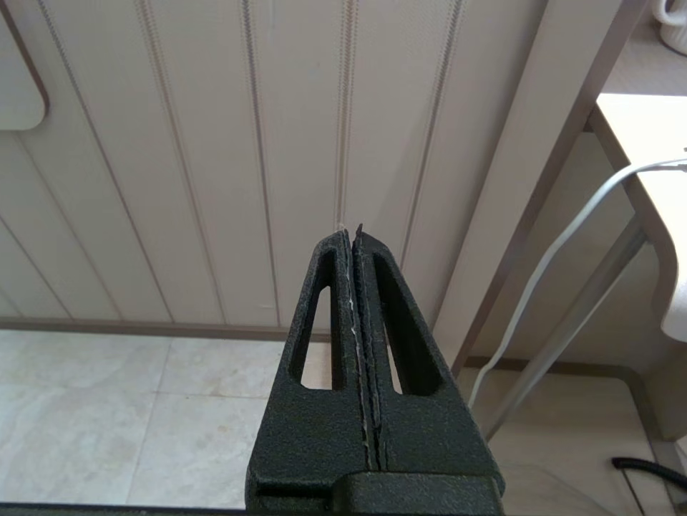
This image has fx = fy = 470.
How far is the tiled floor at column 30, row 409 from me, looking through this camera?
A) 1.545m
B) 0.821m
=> B) 0.821m
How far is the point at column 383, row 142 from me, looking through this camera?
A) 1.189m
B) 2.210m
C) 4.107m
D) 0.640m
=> D) 0.640m
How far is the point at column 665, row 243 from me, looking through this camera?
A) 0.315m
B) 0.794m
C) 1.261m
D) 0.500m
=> A) 0.315m
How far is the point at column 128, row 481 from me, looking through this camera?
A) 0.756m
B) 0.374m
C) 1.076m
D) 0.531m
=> A) 0.756m
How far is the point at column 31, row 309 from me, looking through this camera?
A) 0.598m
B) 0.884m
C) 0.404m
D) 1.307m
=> B) 0.884m
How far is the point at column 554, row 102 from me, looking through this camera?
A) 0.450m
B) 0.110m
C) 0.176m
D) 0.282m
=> A) 0.450m
